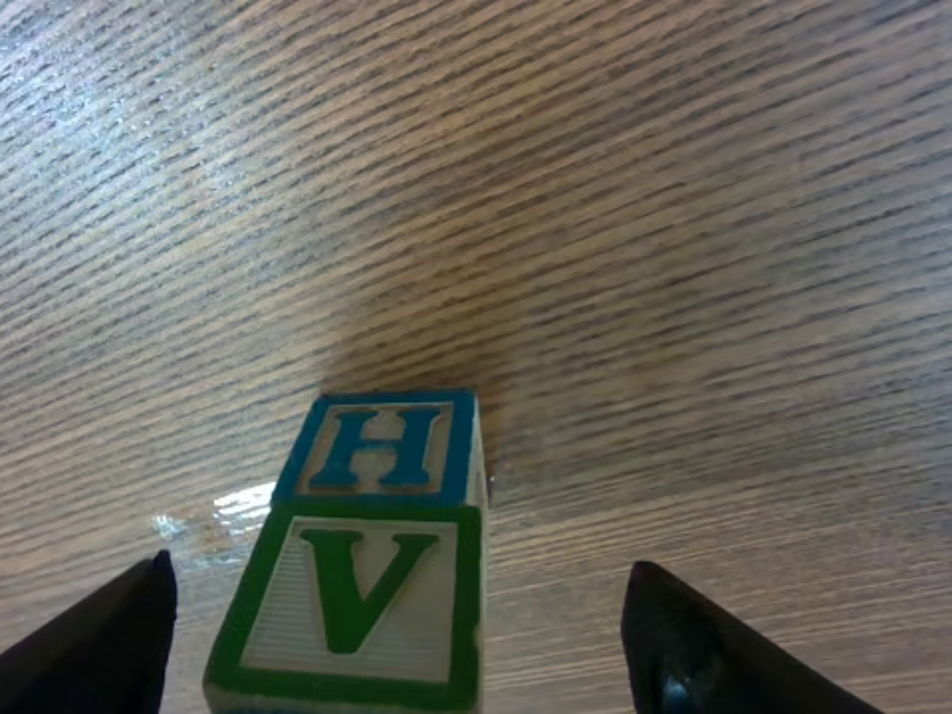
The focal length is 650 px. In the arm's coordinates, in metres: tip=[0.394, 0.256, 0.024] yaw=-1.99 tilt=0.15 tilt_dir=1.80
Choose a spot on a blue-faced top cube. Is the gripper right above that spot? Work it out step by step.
Blue-faced top cube: pixel (389, 449)
Spot straight below the gripper: (419, 449)
Gap right in the picture: about -0.002 m
Gap up in the picture: about 0.015 m
Picture right, in the arm's axes = (cos(yaw), sin(yaw)) = (cos(-1.99), sin(-1.99)) = (-0.407, -0.913)
Picture up, in the arm's axes = (-sin(yaw), cos(yaw)) = (0.913, -0.407)
Move = gap right * picture right + gap up * picture up = -0.002 * (-0.407, -0.913) + 0.015 * (0.913, -0.407) = (0.015, -0.004) m
Target = tip + move = (0.394, 0.256) + (0.015, -0.004) = (0.409, 0.252) m
Length of the move = sqrt(0.015^2 + (-0.004)^2) = 0.016 m
Lined up (within 0.02 m)? 0.016 < 0.02, so yes
